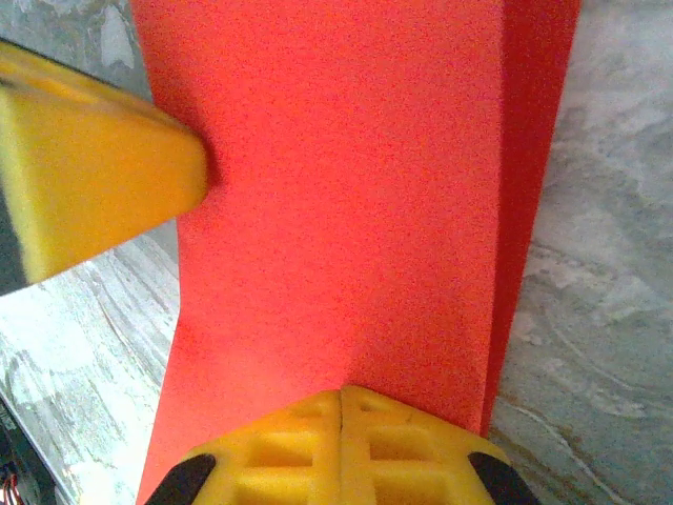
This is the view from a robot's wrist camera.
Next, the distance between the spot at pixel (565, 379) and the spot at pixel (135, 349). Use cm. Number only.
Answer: 15.8
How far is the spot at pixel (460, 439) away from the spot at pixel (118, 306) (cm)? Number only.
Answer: 15.0
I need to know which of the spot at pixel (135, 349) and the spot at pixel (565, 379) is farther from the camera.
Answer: spot at pixel (135, 349)
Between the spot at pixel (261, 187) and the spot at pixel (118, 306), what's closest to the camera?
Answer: spot at pixel (261, 187)
